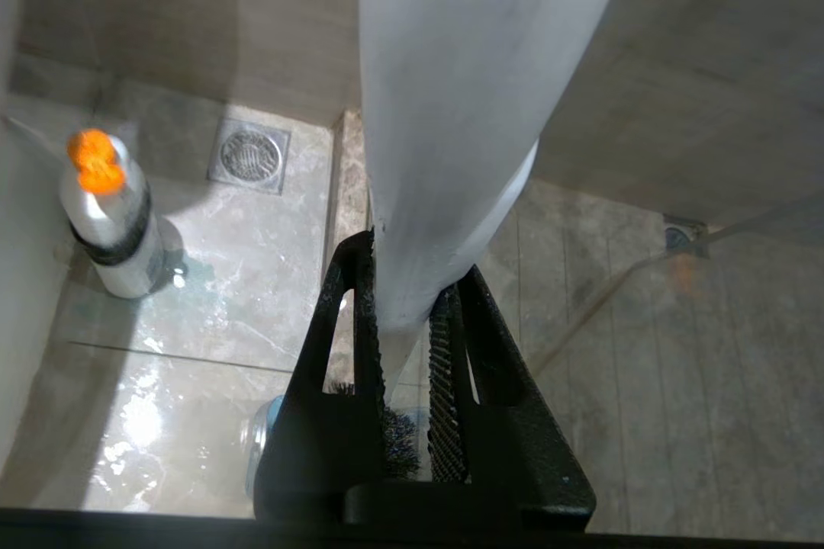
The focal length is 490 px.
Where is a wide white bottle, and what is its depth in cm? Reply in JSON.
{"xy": [107, 200], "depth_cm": 37.9}
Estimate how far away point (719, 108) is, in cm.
62.5
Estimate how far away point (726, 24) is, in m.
0.514
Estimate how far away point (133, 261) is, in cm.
48.5
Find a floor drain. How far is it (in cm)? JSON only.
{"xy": [249, 151], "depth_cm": 69.0}
